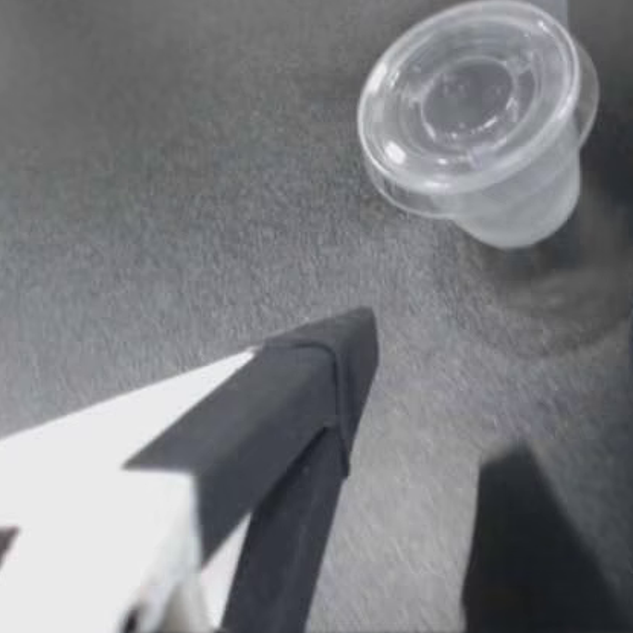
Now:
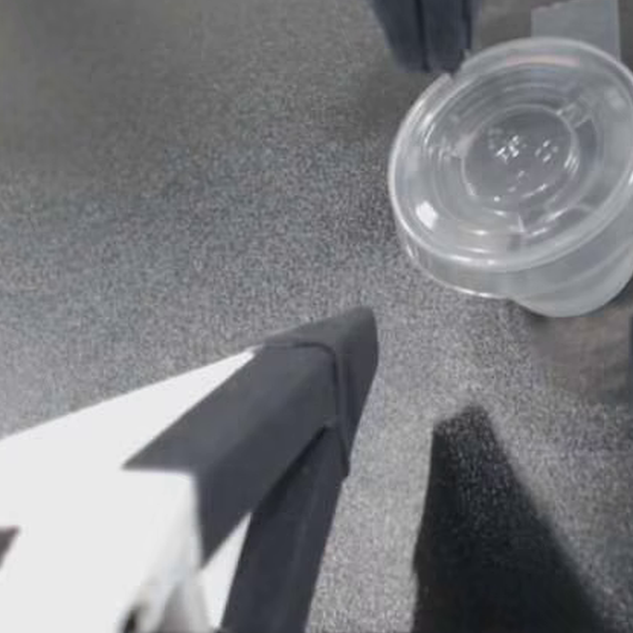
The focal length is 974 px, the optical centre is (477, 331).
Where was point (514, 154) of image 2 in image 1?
[464, 96]
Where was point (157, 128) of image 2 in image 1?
[156, 95]
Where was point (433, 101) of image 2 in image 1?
[398, 54]
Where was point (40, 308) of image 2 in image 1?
[49, 252]
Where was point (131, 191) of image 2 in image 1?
[132, 149]
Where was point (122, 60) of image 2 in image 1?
[125, 36]
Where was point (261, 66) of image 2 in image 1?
[251, 39]
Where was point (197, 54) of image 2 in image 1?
[193, 29]
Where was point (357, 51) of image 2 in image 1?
[337, 25]
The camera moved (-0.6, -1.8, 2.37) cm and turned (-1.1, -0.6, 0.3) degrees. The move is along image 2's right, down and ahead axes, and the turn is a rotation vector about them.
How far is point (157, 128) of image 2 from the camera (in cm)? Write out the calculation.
Same point in image 1: (156, 95)
Lens distortion: small
With the camera's turn undone = (156, 95) rotated by (1.1, 0.6, -0.3) degrees = (164, 78)
Disparity in y = 78 − 128 = -50 px
Pixels from centre = 78 − 331 = -253 px
Depth = (focal length × move down − pixels from centre × move ahead) ÷ disparity = (974 × (-1.8) − (-253) × 2.37) ÷ (-50) = (-1753.2 − (-599.61)) ÷ (-50) = -1153.59 ÷ (-50) = 23.1 cm
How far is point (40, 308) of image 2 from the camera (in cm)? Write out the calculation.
Same point in image 1: (49, 252)
Lens distortion: small
With the camera's turn undone = (49, 252) rotated by (1.1, 0.6, -0.3) degrees = (60, 236)
Disparity in y = 236 − 308 = -72 px
Pixels from centre = 236 − 331 = -95 px
Depth = (focal length × move down − pixels from centre × move ahead) ÷ disparity = (974 × (-1.8) − (-95) × 2.37) ÷ (-72) = (-1753.2 − (-225.15)) ÷ (-72) = -1528.05 ÷ (-72) = 21.2 cm
